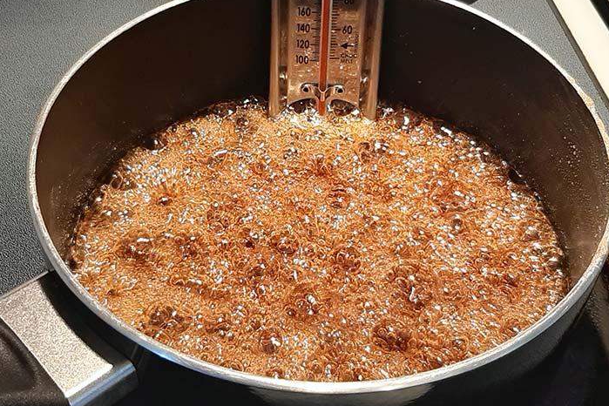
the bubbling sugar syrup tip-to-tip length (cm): 19.9
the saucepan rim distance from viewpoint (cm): 39.5
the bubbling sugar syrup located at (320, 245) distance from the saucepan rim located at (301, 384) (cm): 11.8
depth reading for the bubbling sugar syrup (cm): 50.7
